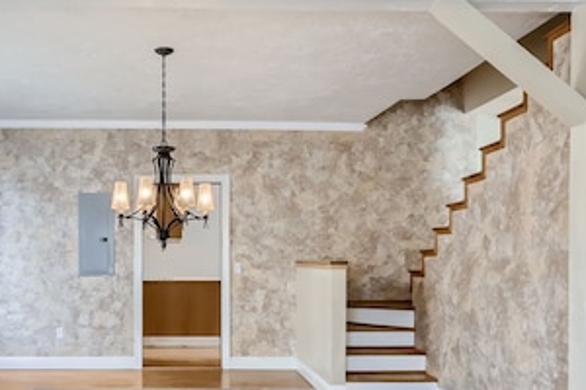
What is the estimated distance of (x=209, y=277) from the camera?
30.4ft

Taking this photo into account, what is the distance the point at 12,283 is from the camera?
20.4 feet

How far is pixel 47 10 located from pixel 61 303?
3.78 m

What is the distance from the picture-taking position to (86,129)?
6.54 meters

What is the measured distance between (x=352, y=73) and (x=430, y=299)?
2.09 m

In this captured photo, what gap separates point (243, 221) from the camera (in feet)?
22.2

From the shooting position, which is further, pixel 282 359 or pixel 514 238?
pixel 282 359

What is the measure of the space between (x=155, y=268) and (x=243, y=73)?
16.2 feet

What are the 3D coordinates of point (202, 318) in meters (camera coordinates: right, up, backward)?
(-1.36, -1.85, -8.92)

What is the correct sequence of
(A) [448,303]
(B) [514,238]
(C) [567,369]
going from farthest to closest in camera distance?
(A) [448,303] → (B) [514,238] → (C) [567,369]

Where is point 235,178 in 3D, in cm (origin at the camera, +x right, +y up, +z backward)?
(-66, 17, -681)

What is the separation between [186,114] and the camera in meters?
6.37

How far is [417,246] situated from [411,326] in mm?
1286

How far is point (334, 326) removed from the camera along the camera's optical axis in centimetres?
524

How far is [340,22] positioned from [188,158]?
306cm

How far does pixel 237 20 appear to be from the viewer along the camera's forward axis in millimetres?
3965

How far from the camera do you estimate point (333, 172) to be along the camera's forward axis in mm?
7000

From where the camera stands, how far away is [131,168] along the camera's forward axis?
21.7ft

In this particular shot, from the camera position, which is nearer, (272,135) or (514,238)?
(514,238)

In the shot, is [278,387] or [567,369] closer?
[567,369]

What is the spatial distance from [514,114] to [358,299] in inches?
115

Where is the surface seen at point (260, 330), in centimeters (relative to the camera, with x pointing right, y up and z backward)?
(-37, -150, -670)

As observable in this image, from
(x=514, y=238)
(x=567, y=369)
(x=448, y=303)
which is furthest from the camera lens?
(x=448, y=303)
